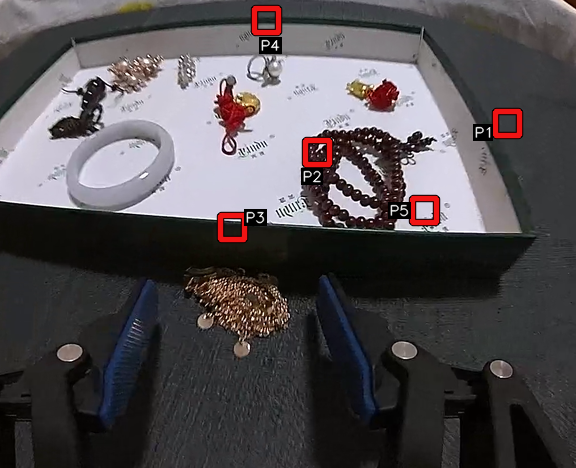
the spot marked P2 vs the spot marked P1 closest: the spot marked P2
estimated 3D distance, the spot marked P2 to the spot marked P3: 8.5 centimetres
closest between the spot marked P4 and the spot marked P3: the spot marked P3
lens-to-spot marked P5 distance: 17.1 centimetres
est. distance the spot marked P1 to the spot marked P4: 21.4 centimetres
